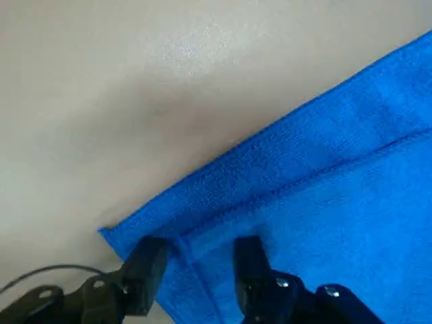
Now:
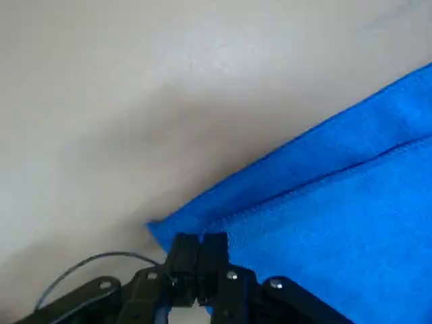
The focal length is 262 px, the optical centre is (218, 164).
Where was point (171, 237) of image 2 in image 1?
[126, 244]
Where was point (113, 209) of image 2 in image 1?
[58, 215]
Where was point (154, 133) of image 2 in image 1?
[99, 126]
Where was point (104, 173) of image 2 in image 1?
[45, 174]
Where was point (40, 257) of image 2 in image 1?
out of view
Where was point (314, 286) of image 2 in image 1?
hidden
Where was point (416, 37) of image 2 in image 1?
[399, 10]
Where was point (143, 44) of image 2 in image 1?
[79, 20]
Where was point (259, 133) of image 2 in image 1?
[222, 125]
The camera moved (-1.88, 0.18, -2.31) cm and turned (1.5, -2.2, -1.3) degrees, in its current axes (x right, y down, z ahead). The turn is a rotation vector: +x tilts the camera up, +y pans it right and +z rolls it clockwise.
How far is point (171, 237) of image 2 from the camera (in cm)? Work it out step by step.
In image 1: (126, 244)
Lens distortion: small
With the camera's turn undone = (126, 244) rotated by (-1.5, 2.2, 1.3) degrees = (135, 248)
Parallax in x = 135 - 171 = -36 px
Pixels from centre = 135 - 218 = -83 px
Depth = (focal length · move right - pixels from centre · move ahead) / parallax = (262 · (-1.88) - (-83) · (-2.31)) / (-36) = (-492.56 - 191.73) / (-36) = -684.29 / (-36) = 19.0 cm
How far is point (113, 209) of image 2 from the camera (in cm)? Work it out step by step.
In image 1: (58, 215)
Lens distortion: small
With the camera's turn undone = (58, 215) rotated by (-1.5, 2.2, 1.3) degrees = (70, 217)
Parallax in x = 70 - 113 = -43 px
Pixels from centre = 70 - 218 = -148 px
Depth = (focal length · move right - pixels from centre · move ahead) / parallax = (262 · (-1.88) - (-148) · (-2.31)) / (-43) = (-492.56 - 341.88) / (-43) = -834.44 / (-43) = 19.4 cm
